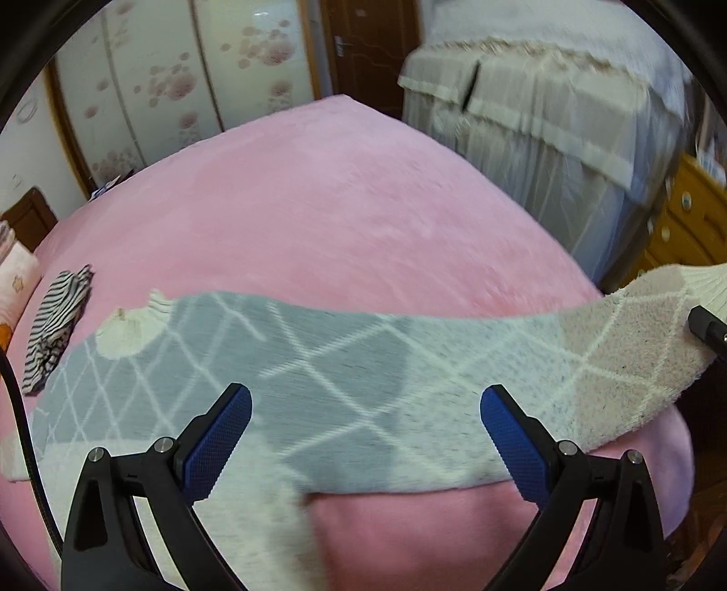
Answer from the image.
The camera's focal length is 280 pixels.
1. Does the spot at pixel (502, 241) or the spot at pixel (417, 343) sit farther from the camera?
the spot at pixel (502, 241)
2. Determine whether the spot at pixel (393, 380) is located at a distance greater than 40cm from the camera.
no
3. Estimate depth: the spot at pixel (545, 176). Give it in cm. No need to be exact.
70cm
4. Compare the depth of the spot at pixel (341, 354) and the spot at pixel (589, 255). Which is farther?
the spot at pixel (589, 255)
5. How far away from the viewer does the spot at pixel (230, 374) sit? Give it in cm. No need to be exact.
22cm
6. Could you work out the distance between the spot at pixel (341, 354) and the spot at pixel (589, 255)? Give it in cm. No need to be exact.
84cm
